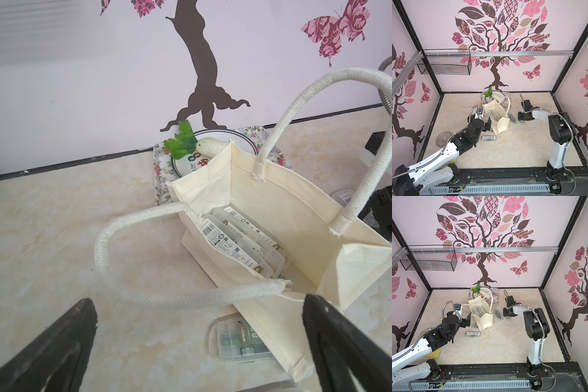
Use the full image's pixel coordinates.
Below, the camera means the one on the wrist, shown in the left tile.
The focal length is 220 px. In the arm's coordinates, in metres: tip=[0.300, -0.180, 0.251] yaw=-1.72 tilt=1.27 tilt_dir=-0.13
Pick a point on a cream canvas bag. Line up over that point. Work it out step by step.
Cream canvas bag: pixel (287, 210)
Going straight down, the gripper lands at: (209, 386)
Error right in the image: about 0.118 m
Error up in the image: about 0.165 m
Image right, in the arm's axes = (cos(yaw), sin(yaw)) = (cos(-1.72), sin(-1.72)) = (-0.149, -0.989)
Image up, in the arm's axes = (-sin(yaw), cos(yaw)) = (0.989, -0.149)
Move = error right * image right + error up * image up = 0.118 * (-0.149, -0.989) + 0.165 * (0.989, -0.149) = (0.146, -0.141) m
Goal = tip + move = (0.300, -0.180) + (0.146, -0.141) = (0.446, -0.321) m
Length of the move = sqrt(0.146^2 + (-0.141)^2) = 0.203 m
Lined up to begin with (within 0.02 m)? 0.203 >= 0.02, so no
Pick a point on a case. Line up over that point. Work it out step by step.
Case: pixel (239, 342)
Going straight down, the gripper lands at: (209, 386)
Error right in the image: about 0.041 m
Error up in the image: about 0.037 m
Image right, in the arm's axes = (cos(yaw), sin(yaw)) = (cos(-1.72), sin(-1.72)) = (-0.149, -0.989)
Image up, in the arm's axes = (-sin(yaw), cos(yaw)) = (0.989, -0.149)
Move = error right * image right + error up * image up = 0.041 * (-0.149, -0.989) + 0.037 * (0.989, -0.149) = (0.030, -0.046) m
Goal = tip + move = (0.300, -0.180) + (0.030, -0.046) = (0.330, -0.226) m
Length of the move = sqrt(0.030^2 + (-0.046)^2) = 0.055 m
Lined up to begin with (within 0.02 m)? 0.055 >= 0.02, so no
